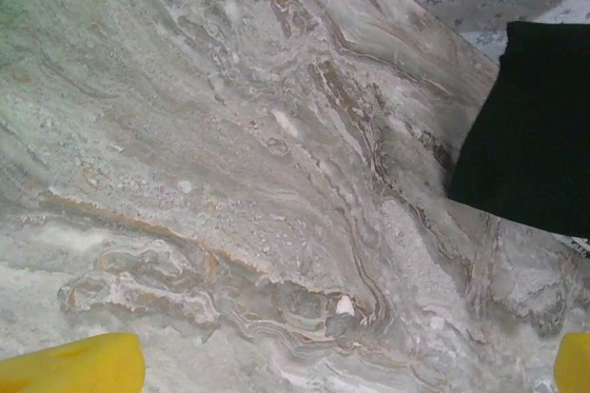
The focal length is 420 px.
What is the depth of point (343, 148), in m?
0.423
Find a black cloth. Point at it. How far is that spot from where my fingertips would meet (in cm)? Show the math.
Where the fingertips would meet: pixel (348, 357), depth ≈ 9.3 cm
Black cloth: pixel (567, 151), depth ≈ 41.3 cm
Ahead = object depth − fingertip depth = 41.3 − 9.3 = 32.0 cm
Right of the fingertips ≈ 22.5 cm
Down from the fingertips ≈ -8.6 cm
Straight-line distance = √(ahead² + right² + down²) = √(32.0² + 22.5² + (-8.6)²) = 40.1 cm
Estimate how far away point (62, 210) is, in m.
0.261
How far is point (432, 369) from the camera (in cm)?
44.2
